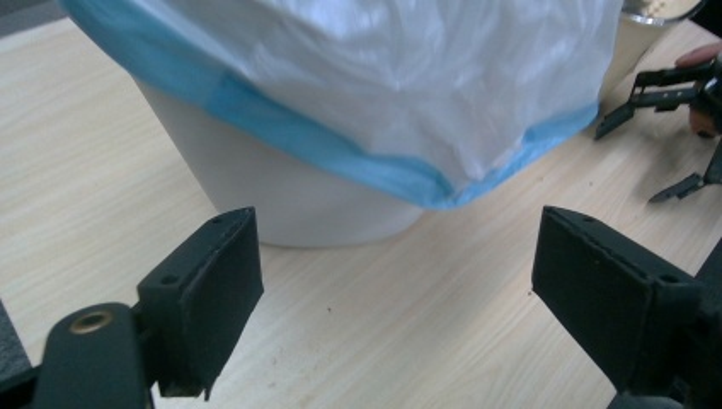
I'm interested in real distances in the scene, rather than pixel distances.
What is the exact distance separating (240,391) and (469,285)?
0.19 m

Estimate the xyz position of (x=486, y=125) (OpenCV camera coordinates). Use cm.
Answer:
(5.0, -3.2, 14.8)

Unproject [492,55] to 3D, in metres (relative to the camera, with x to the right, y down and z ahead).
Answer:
(0.045, -0.051, 0.125)

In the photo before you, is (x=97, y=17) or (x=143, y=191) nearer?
(x=97, y=17)

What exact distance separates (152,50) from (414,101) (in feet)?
0.28

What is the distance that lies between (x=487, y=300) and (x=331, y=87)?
24.1 centimetres

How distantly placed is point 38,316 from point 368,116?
11.21 inches

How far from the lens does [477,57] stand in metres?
0.12

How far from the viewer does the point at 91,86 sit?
1.161 ft

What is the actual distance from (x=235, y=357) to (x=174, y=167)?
0.17 meters

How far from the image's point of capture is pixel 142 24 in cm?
10.4

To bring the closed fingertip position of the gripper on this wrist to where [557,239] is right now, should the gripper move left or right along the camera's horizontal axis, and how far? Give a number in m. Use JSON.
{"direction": "right", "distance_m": 0.038}

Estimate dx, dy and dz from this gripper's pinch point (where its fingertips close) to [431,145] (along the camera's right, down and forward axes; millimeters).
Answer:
(19, -32, 39)

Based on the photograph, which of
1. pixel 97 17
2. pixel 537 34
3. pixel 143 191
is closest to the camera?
pixel 97 17

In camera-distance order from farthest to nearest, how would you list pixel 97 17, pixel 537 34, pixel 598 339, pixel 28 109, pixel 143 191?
pixel 28 109 > pixel 143 191 > pixel 537 34 > pixel 97 17 > pixel 598 339

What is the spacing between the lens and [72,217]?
29.3 cm

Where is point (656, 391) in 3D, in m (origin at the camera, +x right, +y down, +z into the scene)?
(0.054, 0.034, 0.067)

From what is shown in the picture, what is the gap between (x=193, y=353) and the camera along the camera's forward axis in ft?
0.22

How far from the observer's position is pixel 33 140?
32.1cm

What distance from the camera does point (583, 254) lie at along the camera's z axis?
79mm

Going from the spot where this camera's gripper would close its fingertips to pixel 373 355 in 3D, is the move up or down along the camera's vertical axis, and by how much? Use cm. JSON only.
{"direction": "down", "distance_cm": 10.2}

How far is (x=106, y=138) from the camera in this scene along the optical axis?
0.33m

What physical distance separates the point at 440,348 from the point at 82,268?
27.5cm

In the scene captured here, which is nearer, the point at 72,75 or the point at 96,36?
the point at 96,36

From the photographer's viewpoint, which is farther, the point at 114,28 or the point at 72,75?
the point at 72,75

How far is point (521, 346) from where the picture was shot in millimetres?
283

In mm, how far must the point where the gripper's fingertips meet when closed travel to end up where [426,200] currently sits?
73
